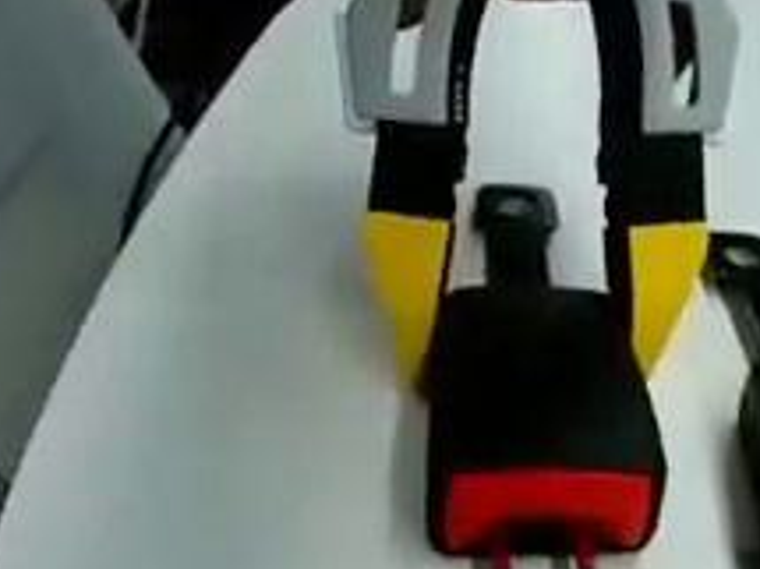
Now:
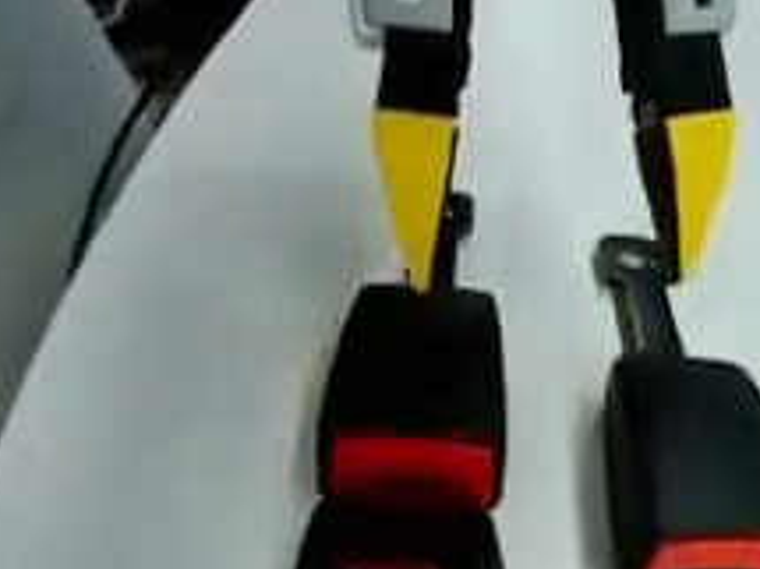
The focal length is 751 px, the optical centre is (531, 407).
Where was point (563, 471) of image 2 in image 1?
[705, 496]
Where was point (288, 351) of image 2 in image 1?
[366, 375]
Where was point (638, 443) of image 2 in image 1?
out of view
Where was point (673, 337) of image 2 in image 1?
out of view
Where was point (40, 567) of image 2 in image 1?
out of view
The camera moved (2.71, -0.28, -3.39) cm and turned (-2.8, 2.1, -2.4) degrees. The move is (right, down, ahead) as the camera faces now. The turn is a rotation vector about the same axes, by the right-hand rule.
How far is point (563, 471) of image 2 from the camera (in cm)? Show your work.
In image 1: (705, 496)
Lens distortion: small
With the camera's turn undone = (705, 496) rotated by (2.8, -2.1, 2.4) degrees = (672, 465)
Disparity in x = 672 - 563 = 109 px
Pixels from centre = 672 - 531 = 141 px
Depth = (focal length · move right - pixels from centre · move ahead) / disparity = (751 · 2.71 - 141 · (-3.39)) / 109 = (2035.21 - (-477.99)) / 109 = 2513.2 / 109 = 23.1 cm
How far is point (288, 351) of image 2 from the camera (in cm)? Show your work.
In image 1: (366, 375)
Lens distortion: too large to triangulate
Estimated depth ≈ 23.9 cm
